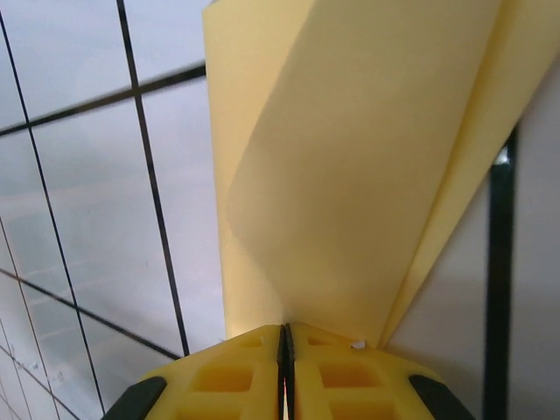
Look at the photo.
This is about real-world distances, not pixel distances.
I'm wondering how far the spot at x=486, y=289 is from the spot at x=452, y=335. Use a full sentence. The straight-line distance between the spot at x=452, y=335 and the spot at x=486, y=289 is 12 mm.
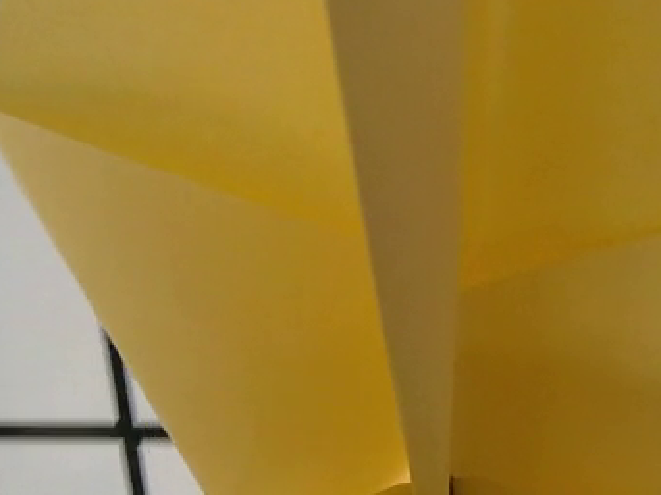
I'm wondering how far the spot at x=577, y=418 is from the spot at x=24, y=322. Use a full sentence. The straight-line distance between the spot at x=24, y=322 and the spot at x=577, y=418 is 113 mm.
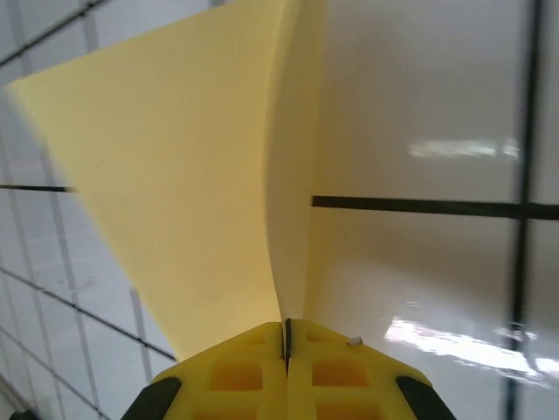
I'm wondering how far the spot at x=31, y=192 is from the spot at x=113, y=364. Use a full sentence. The straight-line distance between the spot at x=113, y=364 and the spot at x=31, y=192 is 163 mm.
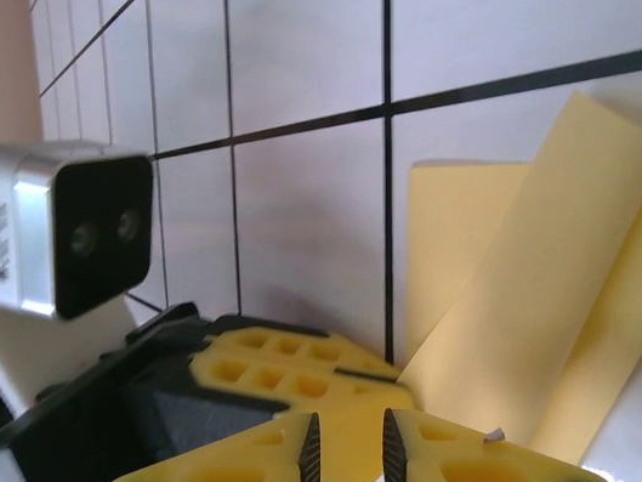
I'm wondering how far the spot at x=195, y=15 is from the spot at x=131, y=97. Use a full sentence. The straight-line distance between the spot at x=131, y=97 and the spot at x=195, y=15 is 113 mm.
